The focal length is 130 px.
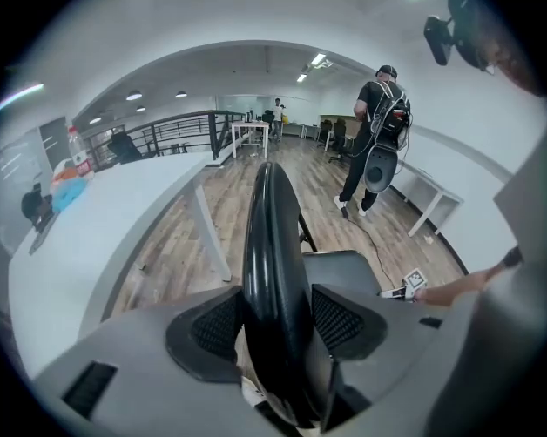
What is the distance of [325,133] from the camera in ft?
14.066

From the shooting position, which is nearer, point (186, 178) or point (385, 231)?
point (186, 178)

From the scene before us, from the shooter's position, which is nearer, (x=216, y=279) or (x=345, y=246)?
(x=216, y=279)

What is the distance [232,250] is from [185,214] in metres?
0.817

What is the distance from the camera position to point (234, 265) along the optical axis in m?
0.927

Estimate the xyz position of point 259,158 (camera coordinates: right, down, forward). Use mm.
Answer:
(-318, -1395, 2920)

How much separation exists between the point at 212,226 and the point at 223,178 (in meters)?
1.682

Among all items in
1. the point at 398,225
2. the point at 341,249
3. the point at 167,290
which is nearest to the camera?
the point at 167,290

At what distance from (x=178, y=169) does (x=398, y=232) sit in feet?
7.155

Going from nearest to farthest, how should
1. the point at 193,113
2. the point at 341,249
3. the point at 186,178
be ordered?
the point at 186,178 → the point at 341,249 → the point at 193,113

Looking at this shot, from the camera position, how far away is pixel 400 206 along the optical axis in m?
1.874

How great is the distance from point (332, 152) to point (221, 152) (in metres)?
3.824

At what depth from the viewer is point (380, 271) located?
92.2cm

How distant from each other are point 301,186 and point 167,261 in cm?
188.8

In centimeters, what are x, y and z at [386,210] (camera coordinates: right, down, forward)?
(180.8, -14.3, 172.0)

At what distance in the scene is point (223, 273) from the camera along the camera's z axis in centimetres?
75.7

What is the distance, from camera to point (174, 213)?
1.363 metres

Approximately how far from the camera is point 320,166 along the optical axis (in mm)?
2860

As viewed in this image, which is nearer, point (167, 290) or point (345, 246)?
point (167, 290)

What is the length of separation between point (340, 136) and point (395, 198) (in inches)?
80.40

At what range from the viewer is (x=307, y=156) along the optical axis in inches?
136.52

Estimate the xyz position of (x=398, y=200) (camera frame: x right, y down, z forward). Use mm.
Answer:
(2538, -380, 2053)

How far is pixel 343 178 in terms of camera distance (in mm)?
2431
